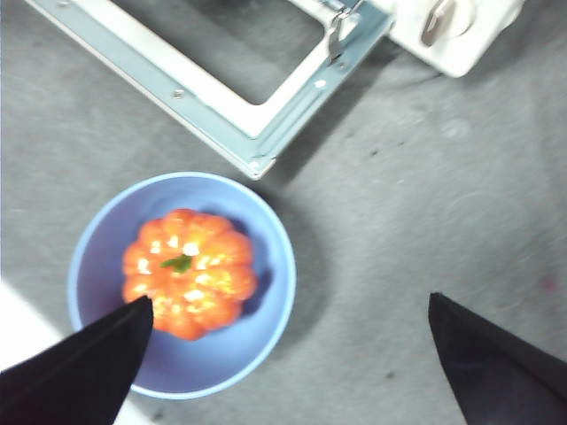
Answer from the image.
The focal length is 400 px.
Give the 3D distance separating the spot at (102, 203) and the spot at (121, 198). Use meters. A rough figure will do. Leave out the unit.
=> 0.07
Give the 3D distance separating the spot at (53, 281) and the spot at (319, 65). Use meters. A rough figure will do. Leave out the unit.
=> 0.25
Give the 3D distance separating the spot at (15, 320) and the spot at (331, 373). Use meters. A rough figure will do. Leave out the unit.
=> 0.23
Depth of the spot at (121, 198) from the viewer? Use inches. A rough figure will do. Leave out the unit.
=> 10
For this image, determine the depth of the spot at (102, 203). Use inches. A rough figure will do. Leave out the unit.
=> 12
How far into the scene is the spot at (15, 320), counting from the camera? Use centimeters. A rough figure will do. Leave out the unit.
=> 29
